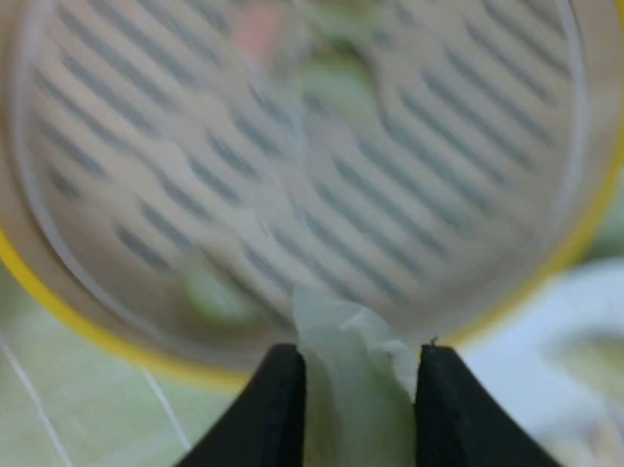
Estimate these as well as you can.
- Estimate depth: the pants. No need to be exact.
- not in view
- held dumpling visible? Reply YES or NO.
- YES
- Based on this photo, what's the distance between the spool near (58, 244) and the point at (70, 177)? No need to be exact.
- no spool visible
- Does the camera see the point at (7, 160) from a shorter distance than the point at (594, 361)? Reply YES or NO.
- YES
